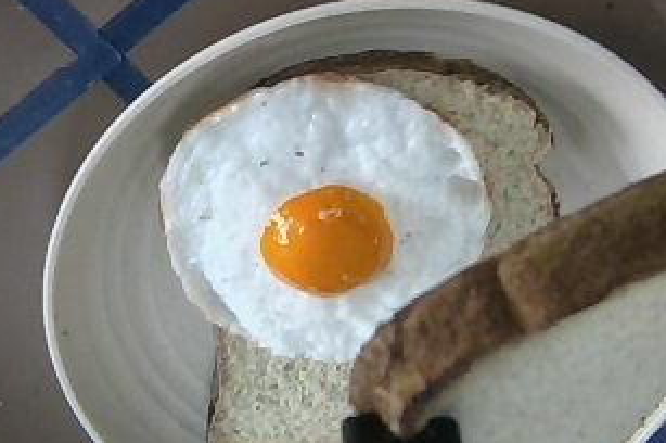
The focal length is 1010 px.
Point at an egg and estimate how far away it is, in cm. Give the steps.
Location: (322, 226)
Endpoints: (196, 301), (434, 113)
Size in the image = sqrt((434 - 196)**2 + (301 - 113)**2) = 303 px
Real size ~ 8.8 cm
Distance from the camera = focal length * real size / size in the image = 1010 * 8.8 / 303 = 29.3 cm
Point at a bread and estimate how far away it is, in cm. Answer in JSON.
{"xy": [582, 346], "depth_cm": 16.9}
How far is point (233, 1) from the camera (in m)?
0.277
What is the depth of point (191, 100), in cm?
27.0
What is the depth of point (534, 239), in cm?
17.0
